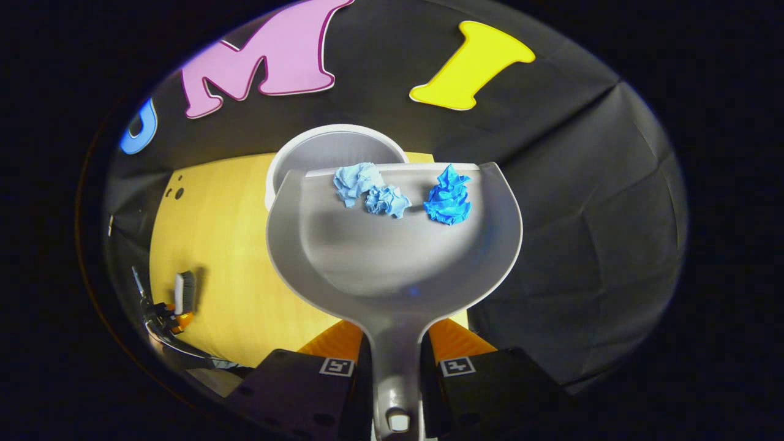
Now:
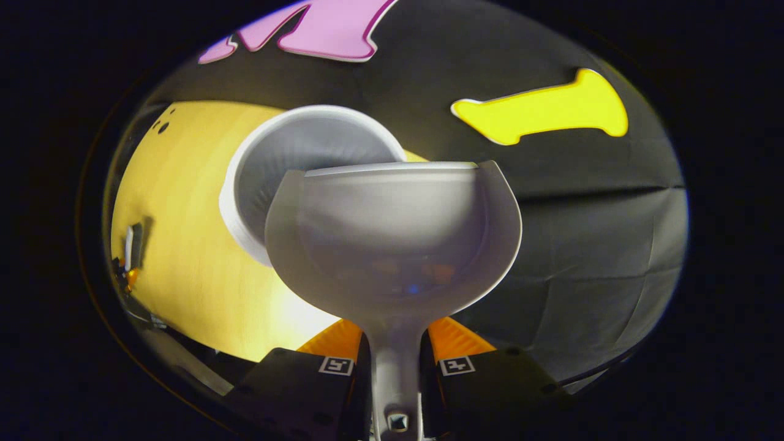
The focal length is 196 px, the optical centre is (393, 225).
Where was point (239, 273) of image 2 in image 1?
[291, 319]
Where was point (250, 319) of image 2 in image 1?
hidden
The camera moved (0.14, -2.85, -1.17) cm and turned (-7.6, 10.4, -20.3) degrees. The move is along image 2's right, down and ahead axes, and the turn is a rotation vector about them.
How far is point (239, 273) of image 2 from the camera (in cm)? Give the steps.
In image 1: (291, 319)
Lens distortion: too large to triangulate
Depth ≈ 27.2 cm
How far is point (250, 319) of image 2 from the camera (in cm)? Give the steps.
In image 1: hidden, so can't triangulate
Depth ≈ 27.2 cm
